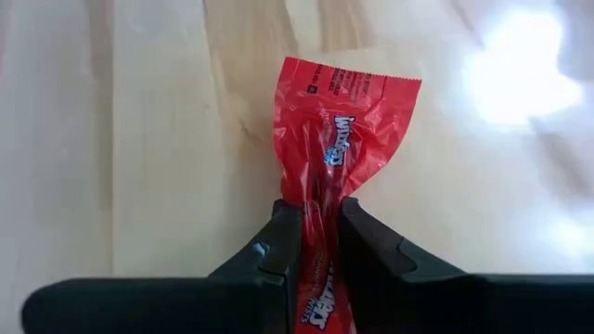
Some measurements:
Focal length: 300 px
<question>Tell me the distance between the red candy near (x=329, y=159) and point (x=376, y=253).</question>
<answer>Looks like 0.042 m.</answer>
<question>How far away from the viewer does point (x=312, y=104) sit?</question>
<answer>Roughly 0.110 m from the viewpoint.</answer>
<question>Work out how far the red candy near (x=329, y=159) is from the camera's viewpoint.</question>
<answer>0.104 m, roughly.</answer>
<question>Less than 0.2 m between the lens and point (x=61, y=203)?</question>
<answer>yes</answer>
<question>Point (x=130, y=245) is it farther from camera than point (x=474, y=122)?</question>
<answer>no</answer>
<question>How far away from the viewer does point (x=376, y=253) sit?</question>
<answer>Roughly 0.068 m.</answer>
